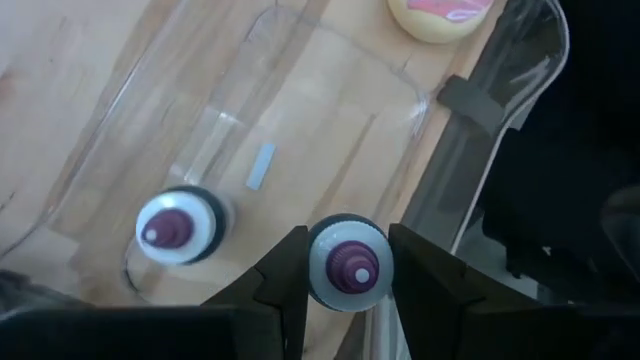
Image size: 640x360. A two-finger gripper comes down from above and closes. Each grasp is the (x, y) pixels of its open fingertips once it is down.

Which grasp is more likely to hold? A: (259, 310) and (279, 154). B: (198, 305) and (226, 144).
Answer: B

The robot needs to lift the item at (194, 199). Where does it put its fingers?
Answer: [[171, 168], [210, 279]]

